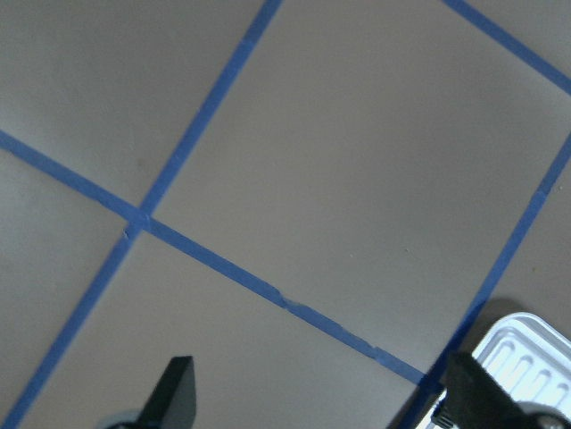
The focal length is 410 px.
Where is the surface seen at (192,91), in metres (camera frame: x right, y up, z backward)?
(-0.062, 0.080, -0.272)

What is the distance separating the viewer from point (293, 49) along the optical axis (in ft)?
0.91

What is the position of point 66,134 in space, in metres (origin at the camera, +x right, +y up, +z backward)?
(-0.141, 0.051, -0.265)

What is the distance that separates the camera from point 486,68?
29.3 cm

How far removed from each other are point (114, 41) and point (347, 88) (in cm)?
15.4

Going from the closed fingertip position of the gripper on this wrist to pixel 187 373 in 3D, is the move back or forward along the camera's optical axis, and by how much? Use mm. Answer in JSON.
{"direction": "back", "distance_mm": 25}

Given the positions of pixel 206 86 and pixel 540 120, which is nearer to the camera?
pixel 206 86

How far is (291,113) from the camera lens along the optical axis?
0.28 metres

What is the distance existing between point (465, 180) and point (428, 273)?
0.07m

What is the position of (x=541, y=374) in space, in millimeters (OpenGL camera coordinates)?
(192, -121, -312)

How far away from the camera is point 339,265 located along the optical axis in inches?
11.47

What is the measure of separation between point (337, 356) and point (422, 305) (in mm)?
71

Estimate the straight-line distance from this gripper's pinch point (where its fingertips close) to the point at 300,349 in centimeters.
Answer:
13.8

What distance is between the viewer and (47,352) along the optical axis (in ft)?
0.90

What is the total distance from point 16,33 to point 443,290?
33.2 cm

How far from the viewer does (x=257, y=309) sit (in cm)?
28.7

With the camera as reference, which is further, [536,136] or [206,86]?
[536,136]

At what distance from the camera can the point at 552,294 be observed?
31.1cm

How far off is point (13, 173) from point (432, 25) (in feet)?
0.97

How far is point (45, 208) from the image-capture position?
0.27 meters

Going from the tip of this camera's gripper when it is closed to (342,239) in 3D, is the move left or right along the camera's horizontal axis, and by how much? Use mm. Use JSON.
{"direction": "right", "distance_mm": 27}

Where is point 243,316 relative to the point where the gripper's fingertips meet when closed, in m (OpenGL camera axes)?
(-0.042, -0.013, -0.126)

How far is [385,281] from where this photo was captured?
0.30 m

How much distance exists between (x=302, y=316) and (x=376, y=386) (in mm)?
76
